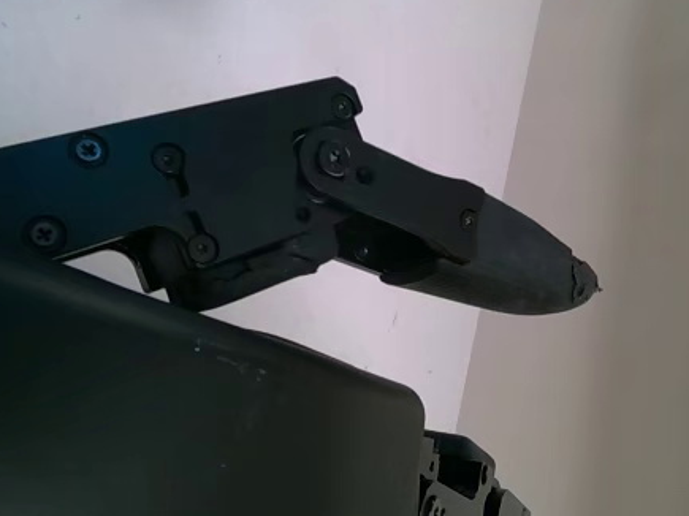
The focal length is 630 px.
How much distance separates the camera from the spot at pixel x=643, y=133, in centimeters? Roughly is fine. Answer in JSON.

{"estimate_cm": 59}

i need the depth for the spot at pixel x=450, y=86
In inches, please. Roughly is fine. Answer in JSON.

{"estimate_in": 19}

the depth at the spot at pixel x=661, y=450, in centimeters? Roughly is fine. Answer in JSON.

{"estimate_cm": 50}

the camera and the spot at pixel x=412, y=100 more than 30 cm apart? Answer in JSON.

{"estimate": true}

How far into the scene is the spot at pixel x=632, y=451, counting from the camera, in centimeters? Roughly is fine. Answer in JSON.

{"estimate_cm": 51}

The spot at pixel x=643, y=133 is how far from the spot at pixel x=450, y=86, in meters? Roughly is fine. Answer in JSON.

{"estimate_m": 0.23}

